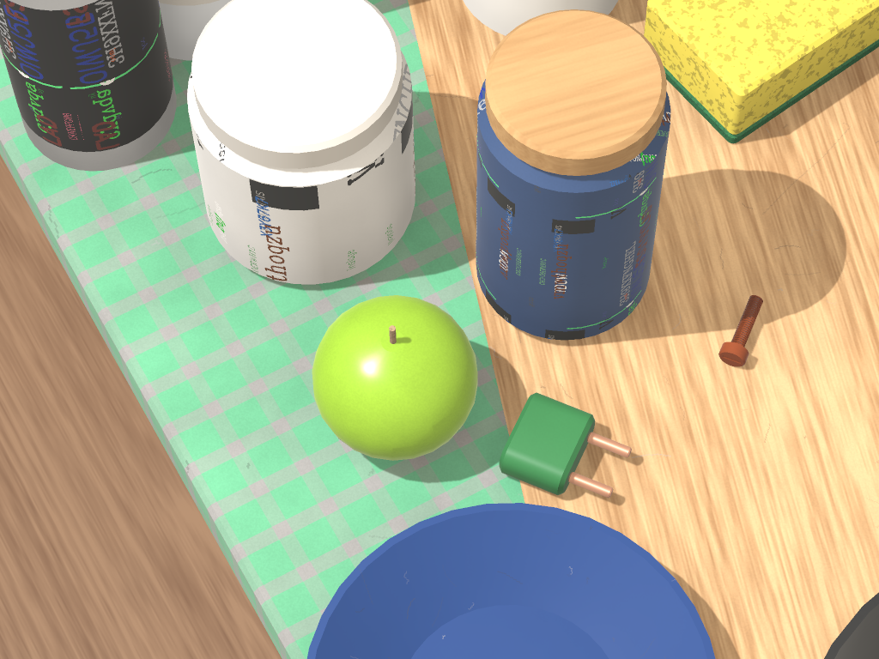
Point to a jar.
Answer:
(569, 172)

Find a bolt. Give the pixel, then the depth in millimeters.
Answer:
(743, 329), 957 millimeters

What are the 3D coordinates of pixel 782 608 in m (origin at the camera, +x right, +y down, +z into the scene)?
(0.131, 0.107, 0.908)

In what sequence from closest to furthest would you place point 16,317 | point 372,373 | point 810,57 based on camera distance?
point 372,373 → point 810,57 → point 16,317

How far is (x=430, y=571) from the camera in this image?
0.901m

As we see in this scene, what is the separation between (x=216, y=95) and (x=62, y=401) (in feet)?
2.514

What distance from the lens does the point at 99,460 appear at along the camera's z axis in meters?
1.613

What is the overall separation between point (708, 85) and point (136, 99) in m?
0.238

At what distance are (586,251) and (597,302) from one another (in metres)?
0.042

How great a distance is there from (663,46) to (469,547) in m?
0.245

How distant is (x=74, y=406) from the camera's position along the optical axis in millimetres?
1633

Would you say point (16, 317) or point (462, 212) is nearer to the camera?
point (462, 212)

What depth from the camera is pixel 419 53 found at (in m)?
1.034

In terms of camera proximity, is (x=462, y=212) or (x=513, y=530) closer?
(x=513, y=530)

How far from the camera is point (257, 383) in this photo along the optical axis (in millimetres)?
957

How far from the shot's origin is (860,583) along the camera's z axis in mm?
912

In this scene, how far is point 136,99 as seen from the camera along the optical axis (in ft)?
3.198

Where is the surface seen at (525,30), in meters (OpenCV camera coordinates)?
(0.032, -0.110, 0.870)

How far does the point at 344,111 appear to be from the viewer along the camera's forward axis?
898 mm
